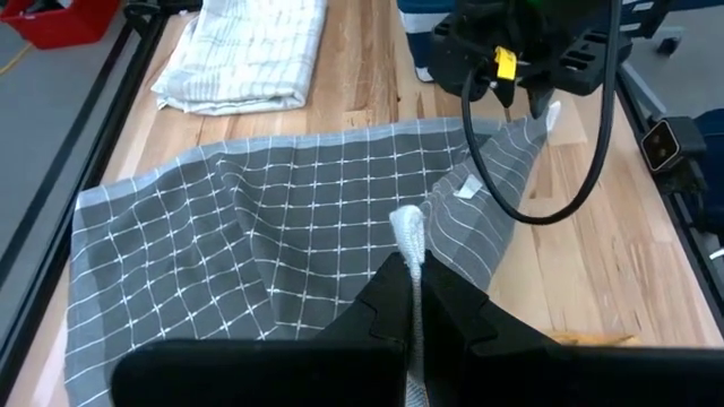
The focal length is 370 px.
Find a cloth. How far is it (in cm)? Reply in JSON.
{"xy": [240, 67], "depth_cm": 57.3}
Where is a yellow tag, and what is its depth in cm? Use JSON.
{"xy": [506, 60], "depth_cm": 30.1}
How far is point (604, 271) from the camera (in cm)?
37.9
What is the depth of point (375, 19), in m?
0.624
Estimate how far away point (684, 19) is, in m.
1.386
